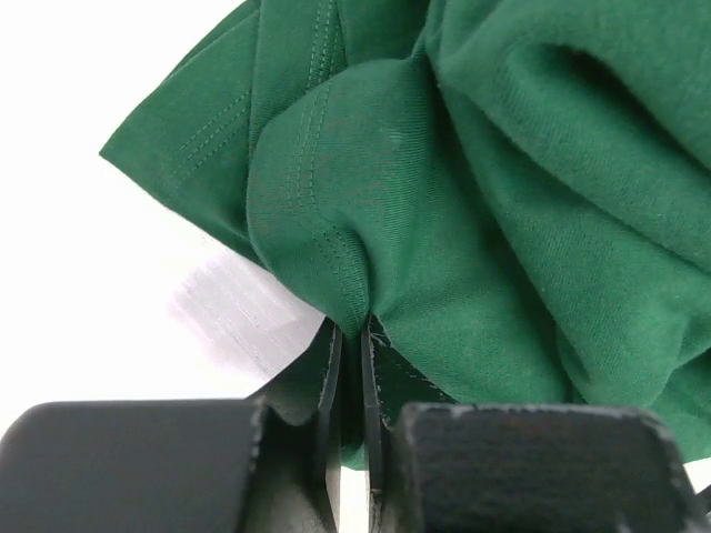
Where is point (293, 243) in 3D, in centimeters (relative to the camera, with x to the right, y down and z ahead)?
(-1.7, -1.0, 12.4)

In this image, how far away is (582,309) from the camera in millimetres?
109

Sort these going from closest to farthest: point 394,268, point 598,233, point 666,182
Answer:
point 666,182 → point 598,233 → point 394,268

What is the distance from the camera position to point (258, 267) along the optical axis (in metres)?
0.147

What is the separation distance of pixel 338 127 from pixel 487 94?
5.1cm

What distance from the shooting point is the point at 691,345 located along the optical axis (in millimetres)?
115

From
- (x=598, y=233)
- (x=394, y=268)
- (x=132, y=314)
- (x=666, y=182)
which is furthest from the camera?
(x=132, y=314)

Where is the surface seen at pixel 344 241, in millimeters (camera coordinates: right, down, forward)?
(-3, -10, 121)

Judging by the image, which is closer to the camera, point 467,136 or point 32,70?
point 467,136

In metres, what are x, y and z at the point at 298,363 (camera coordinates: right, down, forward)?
(-0.013, 0.019, 0.099)

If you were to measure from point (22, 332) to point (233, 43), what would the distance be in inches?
4.61

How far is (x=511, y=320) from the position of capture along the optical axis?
13.9 centimetres

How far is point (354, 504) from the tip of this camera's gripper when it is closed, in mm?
73

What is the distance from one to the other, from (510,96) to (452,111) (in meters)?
0.034

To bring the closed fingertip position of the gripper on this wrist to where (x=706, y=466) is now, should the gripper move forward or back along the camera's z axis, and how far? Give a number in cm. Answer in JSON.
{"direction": "forward", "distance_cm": 3.0}

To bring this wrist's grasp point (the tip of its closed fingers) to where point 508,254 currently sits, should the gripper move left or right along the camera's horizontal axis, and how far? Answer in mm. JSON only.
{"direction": "right", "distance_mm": 49}

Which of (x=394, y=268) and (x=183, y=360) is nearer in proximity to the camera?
(x=394, y=268)

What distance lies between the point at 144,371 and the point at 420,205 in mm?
110

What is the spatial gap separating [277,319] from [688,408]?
14.7 centimetres

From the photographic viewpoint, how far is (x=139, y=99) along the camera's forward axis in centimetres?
13.4

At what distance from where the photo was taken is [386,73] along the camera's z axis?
108 millimetres

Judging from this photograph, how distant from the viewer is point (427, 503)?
3.0 centimetres

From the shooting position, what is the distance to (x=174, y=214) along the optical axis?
5.59 inches

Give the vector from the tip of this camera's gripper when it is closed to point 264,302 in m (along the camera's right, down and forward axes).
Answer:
(-0.029, -0.009, 0.000)

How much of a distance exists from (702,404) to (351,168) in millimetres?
145

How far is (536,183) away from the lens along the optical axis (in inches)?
3.87

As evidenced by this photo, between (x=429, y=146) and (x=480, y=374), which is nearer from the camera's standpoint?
(x=429, y=146)
